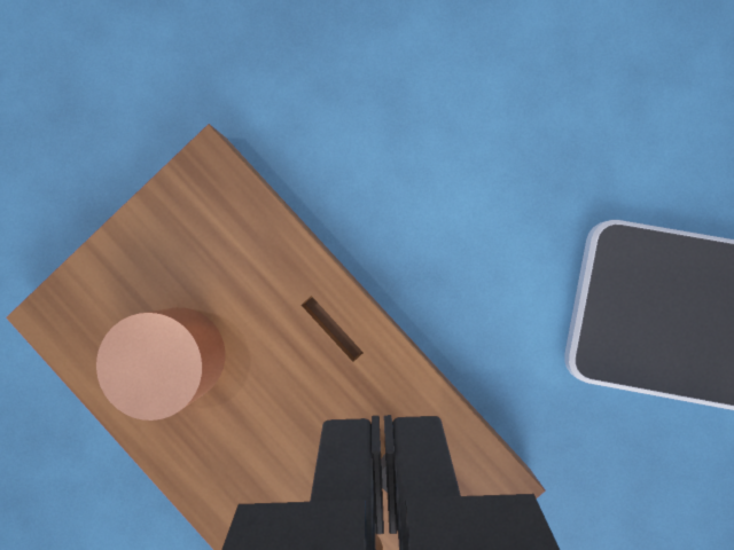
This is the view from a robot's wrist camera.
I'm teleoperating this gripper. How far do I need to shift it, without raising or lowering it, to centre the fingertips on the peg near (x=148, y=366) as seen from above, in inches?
3 inches
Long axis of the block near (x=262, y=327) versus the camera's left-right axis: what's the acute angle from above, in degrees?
47 deg
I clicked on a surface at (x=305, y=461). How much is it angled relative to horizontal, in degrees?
0 deg
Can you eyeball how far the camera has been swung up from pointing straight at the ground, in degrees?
3 deg
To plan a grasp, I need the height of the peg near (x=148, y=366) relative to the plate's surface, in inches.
1 inch
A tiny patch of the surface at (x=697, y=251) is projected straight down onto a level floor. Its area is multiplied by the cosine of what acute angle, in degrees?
0 deg
